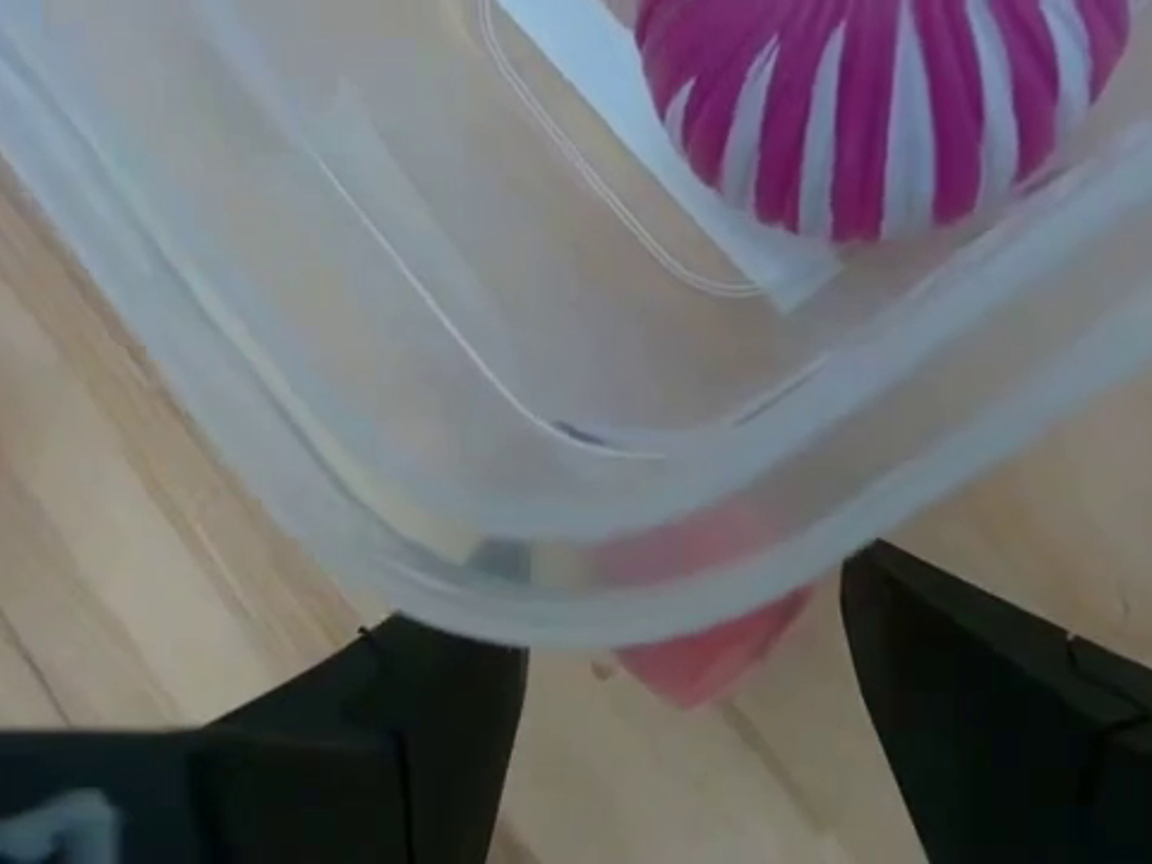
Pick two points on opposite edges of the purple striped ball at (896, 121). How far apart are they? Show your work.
Actual size ≈ 4.6 cm
Opposite edges: (663, 121), (1078, 121)
Size in the image = 1078 - 663 = 415 px
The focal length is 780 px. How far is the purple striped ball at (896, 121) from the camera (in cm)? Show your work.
Distance from the camera = focal length * actual size / size in the image = 780 * 4.6 / 415 = 8.6 cm
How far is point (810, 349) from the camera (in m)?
0.120
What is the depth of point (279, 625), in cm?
15.0
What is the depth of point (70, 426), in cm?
16.0
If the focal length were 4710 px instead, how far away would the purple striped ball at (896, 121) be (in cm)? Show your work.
Distance from the camera = focal length * actual size / size in the image = 4710 * 4.6 / 415 = 52.2 cm
